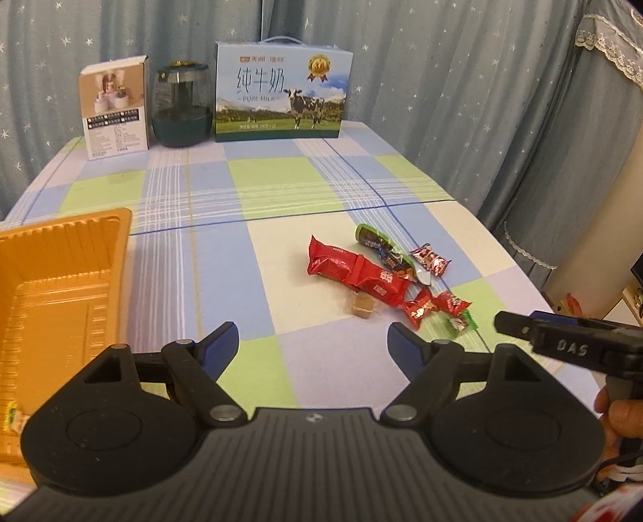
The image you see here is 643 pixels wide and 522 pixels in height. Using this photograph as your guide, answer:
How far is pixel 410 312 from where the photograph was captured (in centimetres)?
30.1

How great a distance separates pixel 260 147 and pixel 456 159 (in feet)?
2.973

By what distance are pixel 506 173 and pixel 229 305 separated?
1398 millimetres

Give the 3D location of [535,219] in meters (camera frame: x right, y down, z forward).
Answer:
(0.978, -0.151, 1.059)

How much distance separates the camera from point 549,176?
0.963 meters

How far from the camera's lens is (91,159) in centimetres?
45.5

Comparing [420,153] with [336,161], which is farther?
[420,153]

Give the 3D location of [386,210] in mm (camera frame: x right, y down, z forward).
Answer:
(112, -69, 458)

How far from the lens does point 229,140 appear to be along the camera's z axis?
0.558m

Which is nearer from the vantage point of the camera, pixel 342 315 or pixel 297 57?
pixel 342 315

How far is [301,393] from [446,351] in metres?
0.177

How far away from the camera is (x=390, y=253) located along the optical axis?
34.7 cm

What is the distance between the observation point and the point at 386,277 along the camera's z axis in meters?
0.313

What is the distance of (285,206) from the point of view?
42.2cm

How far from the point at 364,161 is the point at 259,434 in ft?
1.886

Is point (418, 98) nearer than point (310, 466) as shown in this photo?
No

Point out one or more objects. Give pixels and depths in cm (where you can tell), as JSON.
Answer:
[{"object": "small packet", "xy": [10, 417]}, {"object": "orange tray", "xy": [60, 289], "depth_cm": 25.1}]

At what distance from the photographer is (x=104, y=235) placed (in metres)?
0.267
